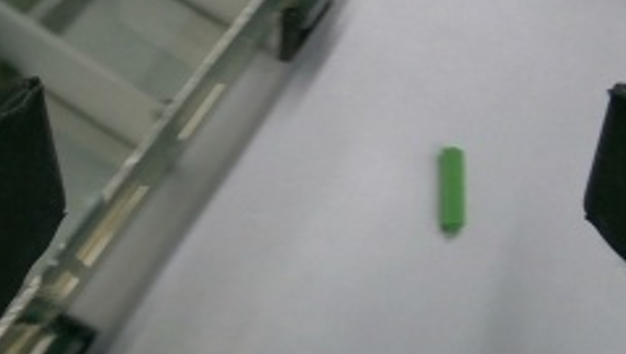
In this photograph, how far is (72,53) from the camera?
0.122 metres

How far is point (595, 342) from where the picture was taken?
16.8 centimetres

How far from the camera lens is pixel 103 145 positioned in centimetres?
15.8

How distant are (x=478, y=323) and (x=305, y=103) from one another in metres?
0.081

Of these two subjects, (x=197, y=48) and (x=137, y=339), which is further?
(x=197, y=48)

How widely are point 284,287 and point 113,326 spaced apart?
0.148ft

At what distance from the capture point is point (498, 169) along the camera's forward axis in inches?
7.07

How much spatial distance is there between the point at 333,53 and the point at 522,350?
0.340ft

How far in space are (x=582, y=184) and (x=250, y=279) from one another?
0.359 ft

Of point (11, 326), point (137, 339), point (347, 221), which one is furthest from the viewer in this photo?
point (347, 221)

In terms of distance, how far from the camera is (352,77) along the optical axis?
180 millimetres

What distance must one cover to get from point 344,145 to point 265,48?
3.9 centimetres

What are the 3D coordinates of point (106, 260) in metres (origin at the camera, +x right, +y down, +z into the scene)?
(-0.055, 0.022, 0.149)

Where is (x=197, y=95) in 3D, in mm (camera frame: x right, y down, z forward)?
(-27, -19, 129)

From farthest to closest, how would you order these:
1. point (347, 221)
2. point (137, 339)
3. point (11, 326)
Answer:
point (347, 221) > point (137, 339) > point (11, 326)

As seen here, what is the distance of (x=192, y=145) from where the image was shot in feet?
0.536

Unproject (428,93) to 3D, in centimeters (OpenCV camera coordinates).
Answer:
(3.7, -2.7, 18.4)

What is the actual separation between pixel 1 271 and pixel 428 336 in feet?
0.383

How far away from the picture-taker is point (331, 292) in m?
0.158

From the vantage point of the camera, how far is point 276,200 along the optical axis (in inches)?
6.42

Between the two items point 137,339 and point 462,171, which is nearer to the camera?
point 137,339

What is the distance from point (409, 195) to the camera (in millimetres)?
171

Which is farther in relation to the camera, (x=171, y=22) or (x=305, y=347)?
(x=171, y=22)
